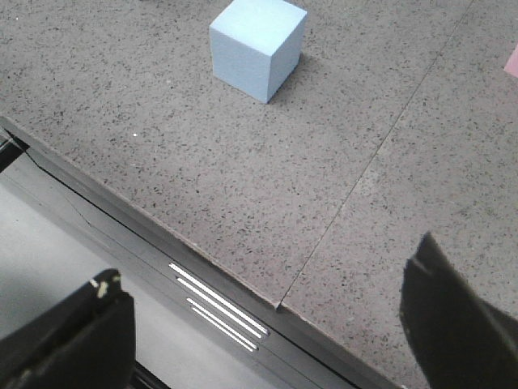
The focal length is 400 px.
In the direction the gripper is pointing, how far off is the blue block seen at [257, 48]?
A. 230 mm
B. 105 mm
A.
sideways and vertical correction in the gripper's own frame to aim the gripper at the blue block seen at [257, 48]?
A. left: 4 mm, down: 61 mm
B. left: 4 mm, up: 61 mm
B.
